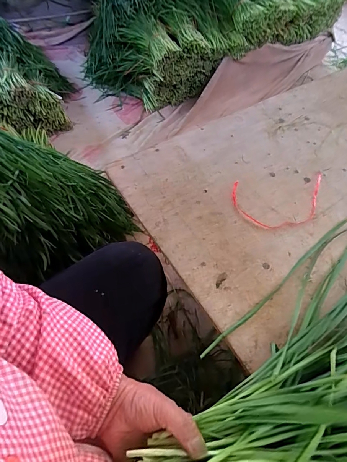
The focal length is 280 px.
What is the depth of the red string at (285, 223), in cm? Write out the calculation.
Edge pixels: (231, 202), (318, 194)
Actual span ≈ 16.0 cm
Span in the image = √((318 - 231)² + (202 - 194)²) = 87 px
Distance = focal length · actual span / span in the image = 280 · 16.0 / 87 = 51.5 cm
